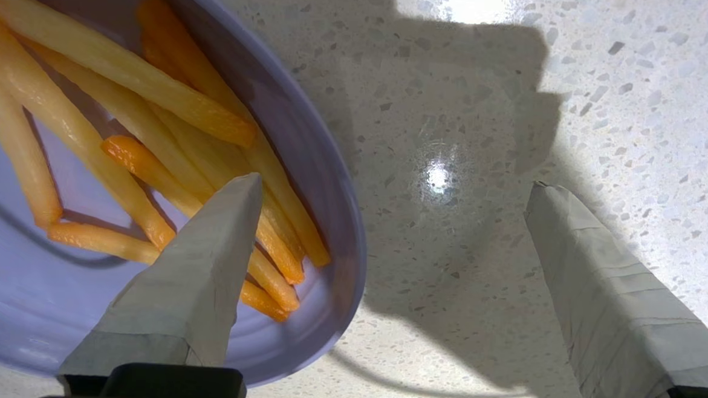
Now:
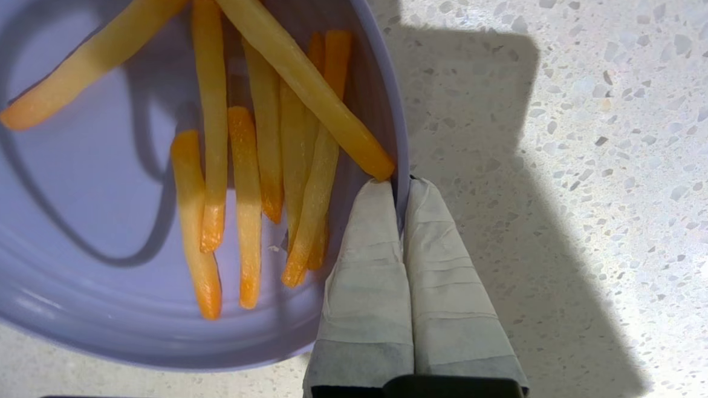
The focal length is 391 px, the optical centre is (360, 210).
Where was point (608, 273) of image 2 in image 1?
[631, 211]
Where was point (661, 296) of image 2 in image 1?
[695, 233]
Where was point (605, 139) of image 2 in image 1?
[621, 45]
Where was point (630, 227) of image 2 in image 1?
[657, 154]
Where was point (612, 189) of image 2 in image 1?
[633, 109]
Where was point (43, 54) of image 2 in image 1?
out of view
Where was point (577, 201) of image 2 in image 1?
[589, 129]
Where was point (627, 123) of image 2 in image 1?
[649, 19]
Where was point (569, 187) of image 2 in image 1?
[578, 112]
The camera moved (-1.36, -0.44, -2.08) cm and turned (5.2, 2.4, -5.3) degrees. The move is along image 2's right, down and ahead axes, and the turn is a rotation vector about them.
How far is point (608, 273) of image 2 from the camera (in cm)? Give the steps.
In image 1: (631, 211)
Lens distortion: small
Without the rotation = (631, 211) rotated by (-5.2, -2.4, 5.3) degrees = (606, 270)
Parallax in y = 270 − 273 = -3 px, too small to triangulate
Estimated depth ≈ 16.4 cm
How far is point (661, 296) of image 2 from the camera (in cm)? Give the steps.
In image 1: (695, 233)
Lens distortion: small
Without the rotation = (695, 233) rotated by (-5.2, -2.4, 5.3) degrees = (667, 297)
Parallax in x = 667 − 661 = 6 px, too small to triangulate
Estimated depth ≈ 16.9 cm
